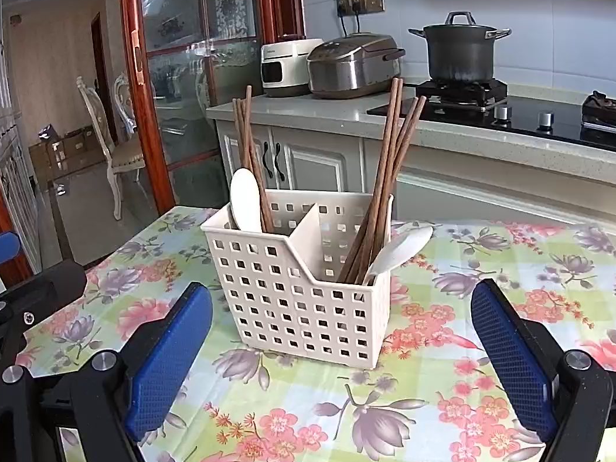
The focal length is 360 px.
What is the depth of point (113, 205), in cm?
268.8
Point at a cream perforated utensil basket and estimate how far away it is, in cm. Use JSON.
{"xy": [299, 290], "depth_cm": 29.1}
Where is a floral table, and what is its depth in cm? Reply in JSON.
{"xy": [317, 437], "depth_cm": 24.7}
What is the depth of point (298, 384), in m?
0.303
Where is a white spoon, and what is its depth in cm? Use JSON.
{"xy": [402, 250], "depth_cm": 26.5}
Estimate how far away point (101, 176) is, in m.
3.503
